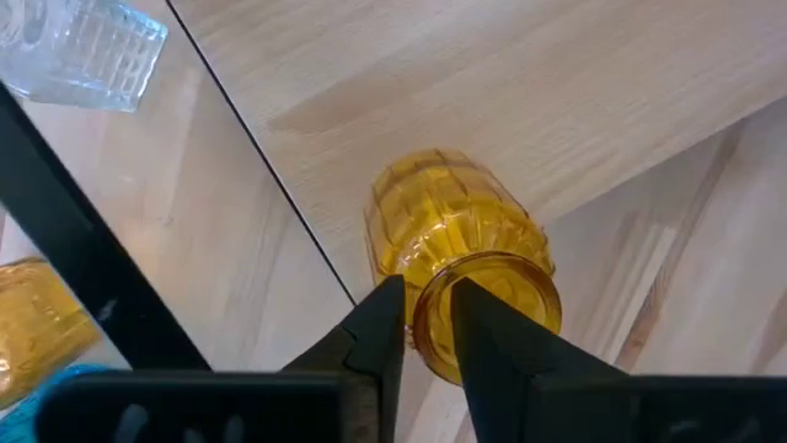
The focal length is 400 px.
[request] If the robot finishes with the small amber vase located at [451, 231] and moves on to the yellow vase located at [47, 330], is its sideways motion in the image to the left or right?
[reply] left
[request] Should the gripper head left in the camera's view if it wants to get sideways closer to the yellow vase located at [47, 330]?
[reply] yes
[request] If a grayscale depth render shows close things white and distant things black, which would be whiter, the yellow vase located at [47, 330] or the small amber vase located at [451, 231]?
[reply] the small amber vase
